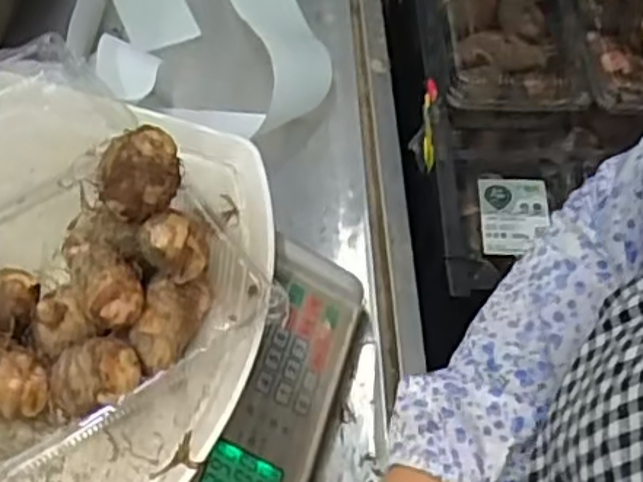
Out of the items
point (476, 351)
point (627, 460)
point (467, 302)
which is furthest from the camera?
point (467, 302)

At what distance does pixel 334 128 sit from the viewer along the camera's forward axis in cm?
68.6

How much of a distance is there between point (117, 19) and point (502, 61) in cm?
35.0

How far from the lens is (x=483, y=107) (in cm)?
73.2

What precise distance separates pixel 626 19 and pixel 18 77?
0.539 metres

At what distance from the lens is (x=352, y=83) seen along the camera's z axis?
2.287 feet

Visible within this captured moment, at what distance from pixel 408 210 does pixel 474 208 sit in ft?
0.416

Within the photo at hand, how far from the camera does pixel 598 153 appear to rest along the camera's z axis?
796 millimetres

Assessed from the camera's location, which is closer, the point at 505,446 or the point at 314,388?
the point at 505,446

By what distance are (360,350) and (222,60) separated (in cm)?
31.0

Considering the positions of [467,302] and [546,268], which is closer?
[546,268]

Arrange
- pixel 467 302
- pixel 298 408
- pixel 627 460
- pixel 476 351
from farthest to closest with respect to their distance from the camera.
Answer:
pixel 467 302 > pixel 298 408 > pixel 476 351 > pixel 627 460

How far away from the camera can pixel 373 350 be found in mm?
590

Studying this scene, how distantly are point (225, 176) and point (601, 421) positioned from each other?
0.315 metres

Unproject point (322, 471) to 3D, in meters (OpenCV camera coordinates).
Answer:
(0.001, 0.156, 0.549)

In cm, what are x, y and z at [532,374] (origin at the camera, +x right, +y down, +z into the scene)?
(9.8, 6.3, 38.3)

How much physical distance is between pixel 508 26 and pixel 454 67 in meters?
0.066

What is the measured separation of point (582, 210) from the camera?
0.418 meters

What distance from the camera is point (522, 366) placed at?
15.20 inches

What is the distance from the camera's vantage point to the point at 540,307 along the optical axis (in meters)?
0.396

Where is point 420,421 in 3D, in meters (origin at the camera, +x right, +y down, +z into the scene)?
(0.046, 0.084, 0.379)

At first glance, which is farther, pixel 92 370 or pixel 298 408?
pixel 298 408

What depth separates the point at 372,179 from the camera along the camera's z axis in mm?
658
